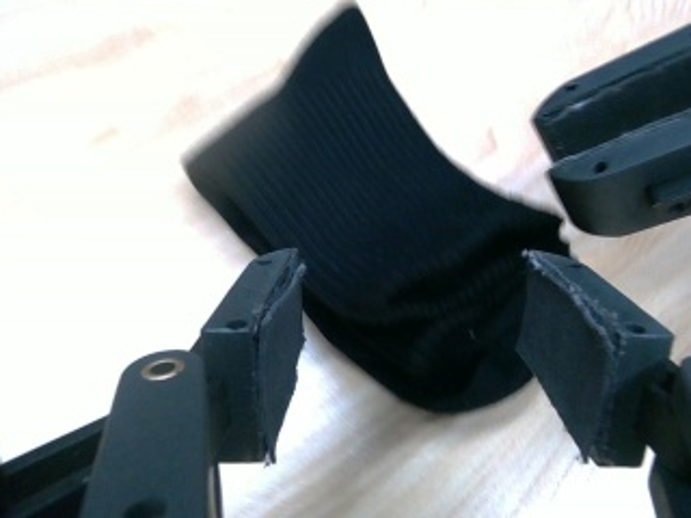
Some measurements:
(1) Which is further off, the spot at x=441, y=281 or the spot at x=463, y=26?
Solution: The spot at x=463, y=26.
(2) depth check: the spot at x=348, y=294 beyond the spot at x=264, y=385?
Solution: Yes.
(3) For this image, determine the depth of the spot at x=368, y=378.
Solution: 147 millimeters.
(4) Estimate the distance between the camera and the spot at x=396, y=432.
Solution: 137 millimeters.
(5) Under 200 millimeters from the camera, the spot at x=478, y=337?
Solution: Yes.
